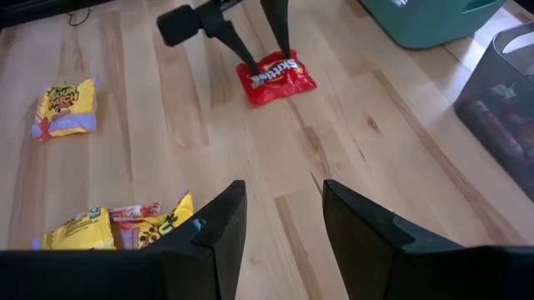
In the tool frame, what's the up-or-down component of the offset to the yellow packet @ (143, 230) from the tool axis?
Down by 9.0 cm
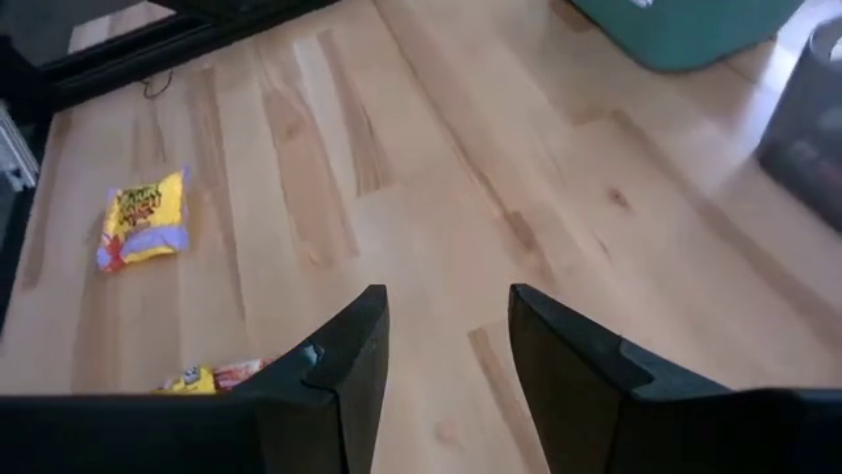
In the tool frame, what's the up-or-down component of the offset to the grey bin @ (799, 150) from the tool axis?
Up by 1.6 cm
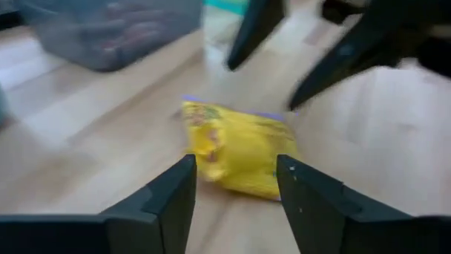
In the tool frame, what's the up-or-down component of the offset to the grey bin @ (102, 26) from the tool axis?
Up by 6.3 cm
